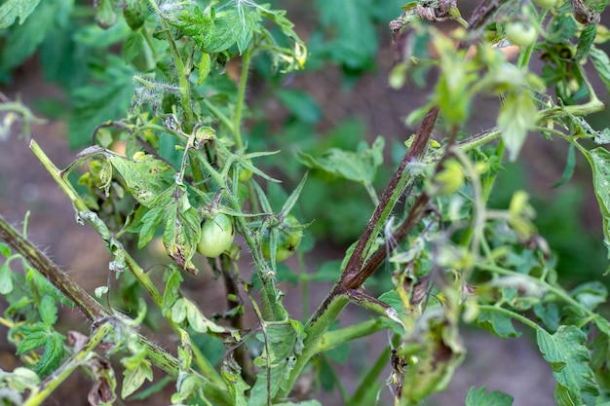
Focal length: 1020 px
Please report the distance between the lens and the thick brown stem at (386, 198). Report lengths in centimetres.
61.4 cm.
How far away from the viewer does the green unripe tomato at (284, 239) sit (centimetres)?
70.3 cm.
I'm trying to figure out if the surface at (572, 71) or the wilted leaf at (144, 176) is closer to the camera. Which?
The wilted leaf at (144, 176).
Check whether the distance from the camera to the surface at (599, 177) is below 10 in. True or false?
False.
